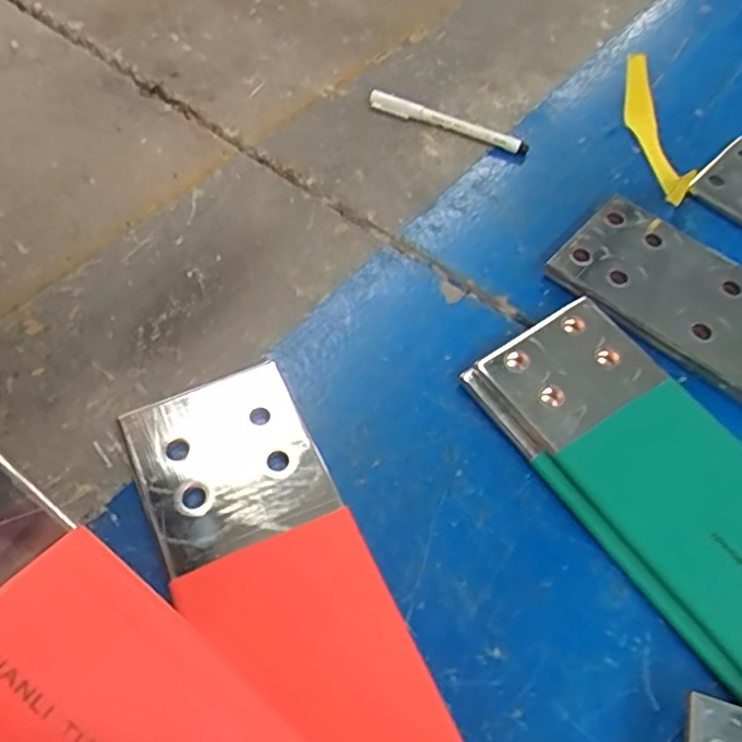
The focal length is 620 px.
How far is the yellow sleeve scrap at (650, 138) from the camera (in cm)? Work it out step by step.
Edge pixels: (626, 62), (685, 196)
Actual span ~ 12.1 cm
Apparent span = sqrt((685 - 626)**2 + (196 - 62)**2) = 146 px
Distance = focal length * actual span / apparent span = 620 * 12.1 / 146 = 51.4 cm
